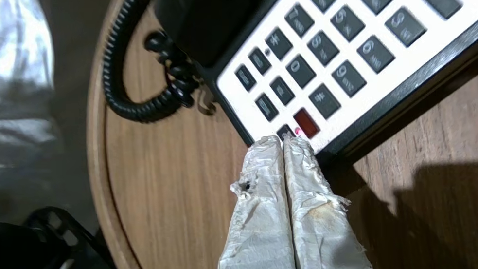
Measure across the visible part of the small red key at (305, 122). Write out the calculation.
True size ≈ 1.5 cm
Endpoints: (298, 111), (314, 134)
Size in the image = √((314 - 298)² + (134 - 111)²) = 28 px
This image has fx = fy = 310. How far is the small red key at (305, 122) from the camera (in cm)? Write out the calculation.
Depth = focal length · true size / size in the image = 310 · 1.5 / 28 = 16.6 cm
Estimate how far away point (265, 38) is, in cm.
16.8
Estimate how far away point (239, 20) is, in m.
0.171
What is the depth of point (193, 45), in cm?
17.7
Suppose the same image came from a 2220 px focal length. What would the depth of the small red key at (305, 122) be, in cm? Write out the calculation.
Depth = focal length · true size / size in the image = 2220 · 1.5 / 28 = 118.9 cm
